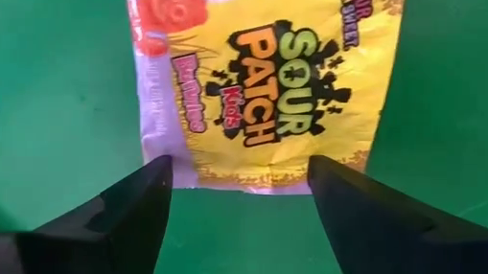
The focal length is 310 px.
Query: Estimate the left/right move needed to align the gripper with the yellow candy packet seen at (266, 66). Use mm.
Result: Probably 3 millimetres right.
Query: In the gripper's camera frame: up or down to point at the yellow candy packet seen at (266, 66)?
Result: Up, as the camera sees it.
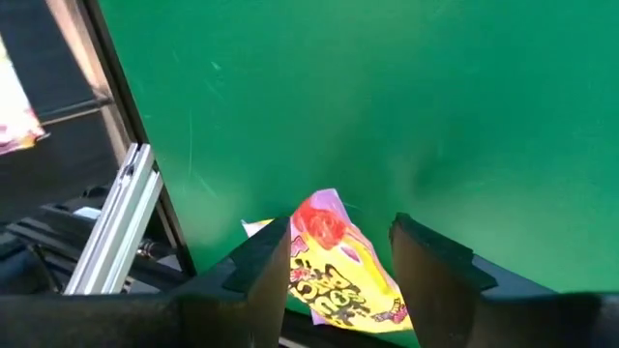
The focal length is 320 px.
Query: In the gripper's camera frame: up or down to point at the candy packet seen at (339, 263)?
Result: Down, as the camera sees it.
